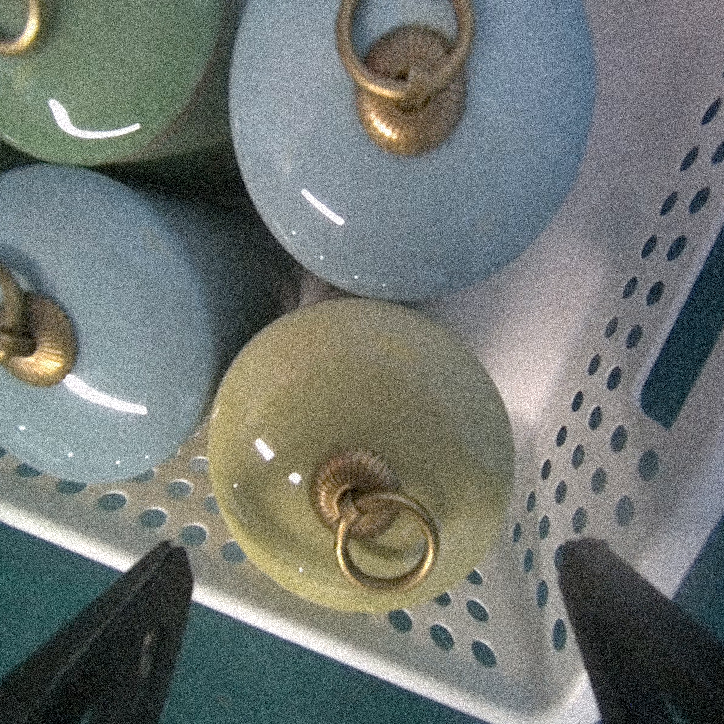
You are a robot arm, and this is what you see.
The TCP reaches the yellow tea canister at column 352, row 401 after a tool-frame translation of 0.4 cm left, 3.4 cm up and 1.8 cm forward.
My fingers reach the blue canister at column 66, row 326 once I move 7.1 cm left, 5.0 cm up and 2.3 cm forward.
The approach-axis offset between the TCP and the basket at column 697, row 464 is 2.5 cm.
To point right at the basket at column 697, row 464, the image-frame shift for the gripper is up.
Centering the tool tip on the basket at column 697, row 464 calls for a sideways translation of 9.1 cm right.
